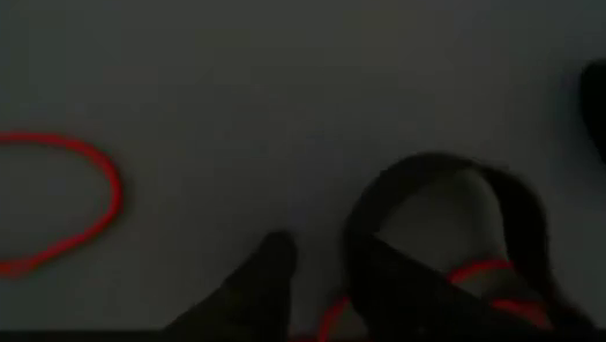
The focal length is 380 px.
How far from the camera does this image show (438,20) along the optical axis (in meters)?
0.102

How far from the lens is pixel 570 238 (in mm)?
121

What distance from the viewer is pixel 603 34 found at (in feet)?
0.361

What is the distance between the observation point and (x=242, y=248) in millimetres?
104

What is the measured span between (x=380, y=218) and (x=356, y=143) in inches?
0.87

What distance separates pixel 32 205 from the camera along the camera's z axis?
0.093 metres

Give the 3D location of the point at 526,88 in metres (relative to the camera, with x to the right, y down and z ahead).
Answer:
(0.064, -0.024, 0.109)

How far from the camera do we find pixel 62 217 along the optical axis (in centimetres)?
9.5

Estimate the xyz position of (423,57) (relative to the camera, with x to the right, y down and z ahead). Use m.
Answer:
(0.032, -0.031, 0.103)

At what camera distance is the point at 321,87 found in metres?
0.100

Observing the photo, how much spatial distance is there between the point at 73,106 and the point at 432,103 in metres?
0.094

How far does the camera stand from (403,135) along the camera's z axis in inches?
4.16

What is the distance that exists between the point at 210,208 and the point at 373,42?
0.203ft

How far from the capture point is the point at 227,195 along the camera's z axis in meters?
0.101

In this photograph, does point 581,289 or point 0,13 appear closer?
point 0,13

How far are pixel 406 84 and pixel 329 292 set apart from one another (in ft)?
0.207

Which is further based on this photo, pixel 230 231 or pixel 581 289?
pixel 581 289

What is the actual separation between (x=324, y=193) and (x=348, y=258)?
0.067 feet

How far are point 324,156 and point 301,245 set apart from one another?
2.6 cm

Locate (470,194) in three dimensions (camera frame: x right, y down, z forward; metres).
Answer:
(0.047, 0.007, 0.107)
